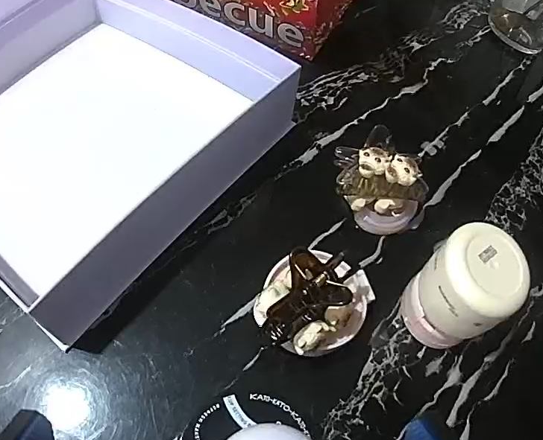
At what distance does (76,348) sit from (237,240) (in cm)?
11.8

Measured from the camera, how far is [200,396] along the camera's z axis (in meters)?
0.234

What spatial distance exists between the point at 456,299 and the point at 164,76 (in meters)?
0.271

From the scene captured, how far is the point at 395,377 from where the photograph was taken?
0.251 metres

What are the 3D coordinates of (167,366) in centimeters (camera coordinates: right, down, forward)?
(-5.7, 8.1, 24.1)

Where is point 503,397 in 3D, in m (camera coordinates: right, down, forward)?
(0.151, 0.107, 0.250)

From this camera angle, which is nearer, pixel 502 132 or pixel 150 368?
pixel 150 368

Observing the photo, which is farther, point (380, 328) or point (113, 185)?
point (113, 185)

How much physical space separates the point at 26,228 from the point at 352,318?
0.694ft

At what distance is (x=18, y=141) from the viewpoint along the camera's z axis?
30.6cm

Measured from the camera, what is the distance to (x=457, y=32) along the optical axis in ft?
1.441

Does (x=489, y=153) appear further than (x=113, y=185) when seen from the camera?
Yes

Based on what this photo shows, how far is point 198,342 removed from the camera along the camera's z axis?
0.820ft

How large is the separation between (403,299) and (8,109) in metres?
0.328

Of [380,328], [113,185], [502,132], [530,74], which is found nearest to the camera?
[380,328]

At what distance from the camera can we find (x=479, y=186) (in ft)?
1.084

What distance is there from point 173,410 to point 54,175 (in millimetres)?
180

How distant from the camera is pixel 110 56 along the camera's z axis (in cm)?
35.8

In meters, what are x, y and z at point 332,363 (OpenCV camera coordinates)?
(0.036, 0.081, 0.252)

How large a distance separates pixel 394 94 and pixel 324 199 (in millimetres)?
132

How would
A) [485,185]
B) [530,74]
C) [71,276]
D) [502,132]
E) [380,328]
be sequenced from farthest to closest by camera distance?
[530,74]
[502,132]
[485,185]
[380,328]
[71,276]

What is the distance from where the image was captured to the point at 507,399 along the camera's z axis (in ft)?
0.819

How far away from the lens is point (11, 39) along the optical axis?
1.032 ft
